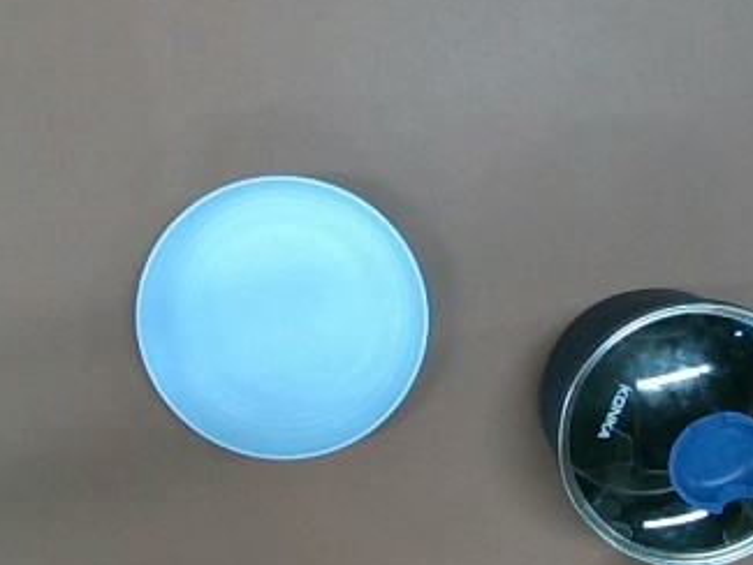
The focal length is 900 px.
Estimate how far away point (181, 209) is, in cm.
62.7
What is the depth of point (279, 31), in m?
0.61
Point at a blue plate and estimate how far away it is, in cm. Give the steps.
Position in the image: (283, 304)
Opposite edges: (137, 317), (427, 317)
Size in the image = 427 − 137 = 290 px
Physical size ≈ 19.9 cm
Depth = focal length × physical size / size in the image = 900 × 19.9 / 290 = 61.8 cm
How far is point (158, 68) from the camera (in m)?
0.61
